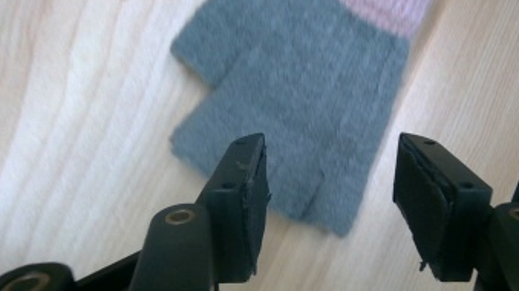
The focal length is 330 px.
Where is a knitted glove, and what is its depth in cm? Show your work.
Pixel: (303, 62)
Edges: (179, 36), (390, 110)
Apparent span = sqrt((390 - 179)^2 + (110 - 36)^2) = 224 px
Physical span ≈ 11.4 cm
Distance = focal length * physical span / apparent span = 330 * 11.4 / 224 = 16.8 cm
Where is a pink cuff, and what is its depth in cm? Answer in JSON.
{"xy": [391, 3], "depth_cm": 18.3}
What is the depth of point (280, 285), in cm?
16.4
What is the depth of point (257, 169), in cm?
9.5
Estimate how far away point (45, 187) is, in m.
0.150
